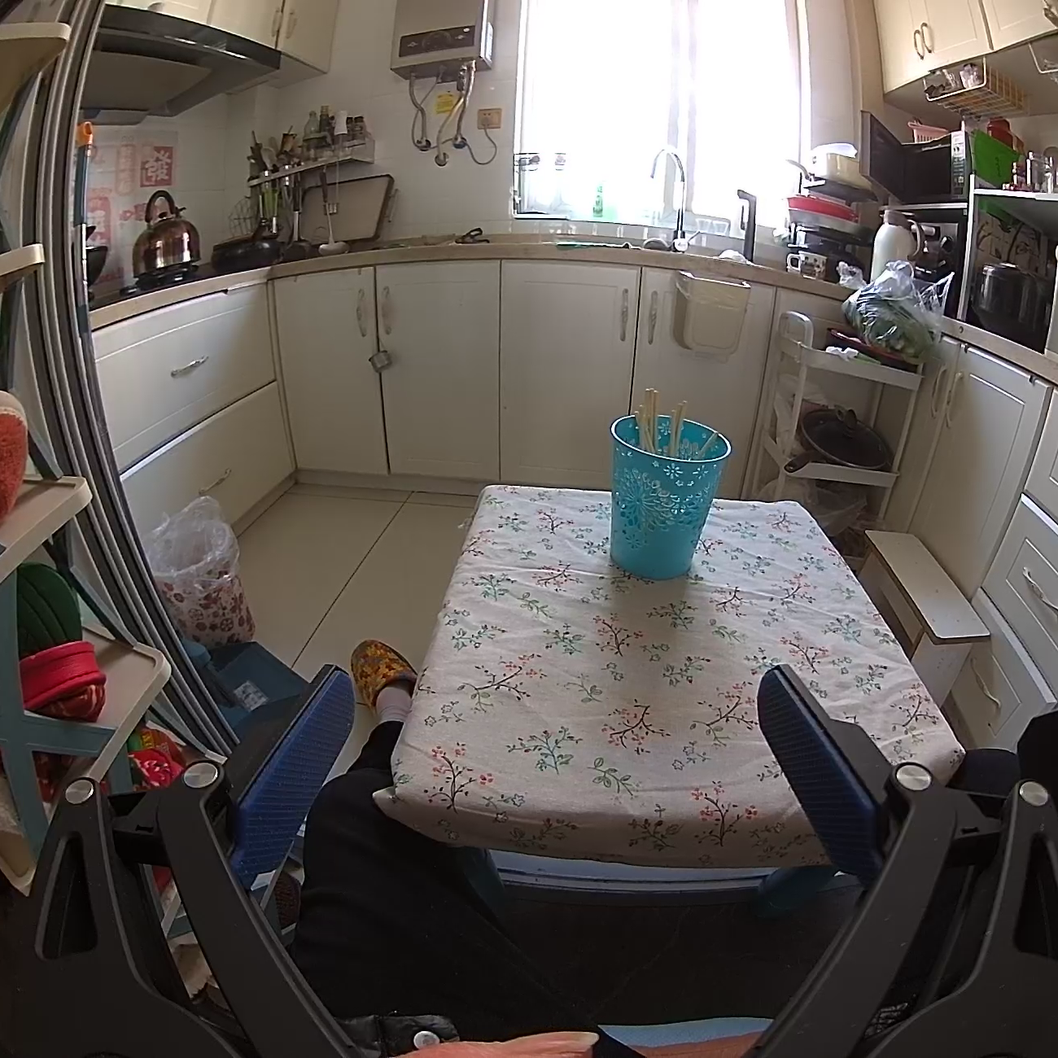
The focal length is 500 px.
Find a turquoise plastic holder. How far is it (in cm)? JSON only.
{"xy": [667, 497], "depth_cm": 50.0}
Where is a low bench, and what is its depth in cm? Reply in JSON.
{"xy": [639, 692], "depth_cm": 41.8}
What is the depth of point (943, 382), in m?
0.87
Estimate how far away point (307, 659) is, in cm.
96.4
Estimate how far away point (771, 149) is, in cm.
133.9
